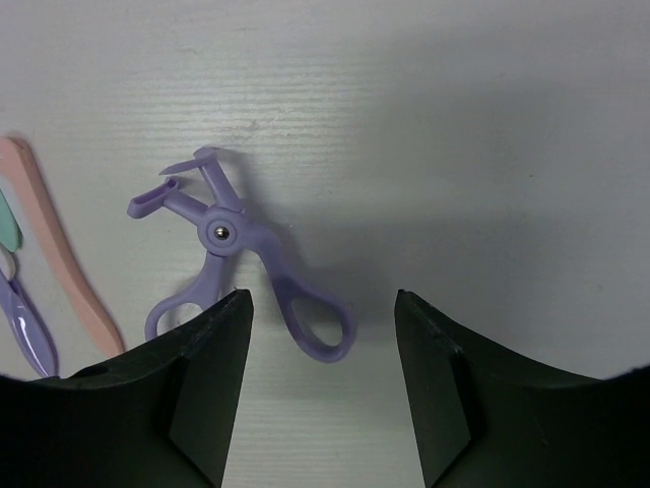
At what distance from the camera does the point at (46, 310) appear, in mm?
The point at (46, 310) lies at roughly 178 millimetres from the camera.
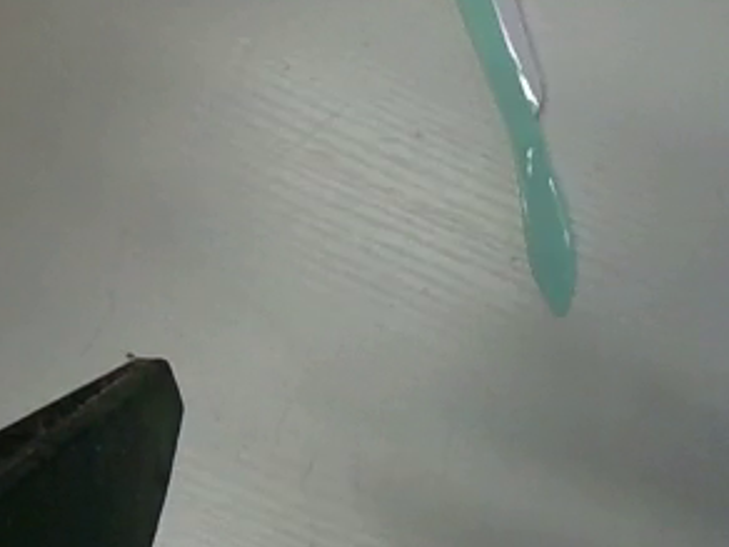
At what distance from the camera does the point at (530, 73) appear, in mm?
The point at (530, 73) lies at roughly 255 millimetres from the camera.
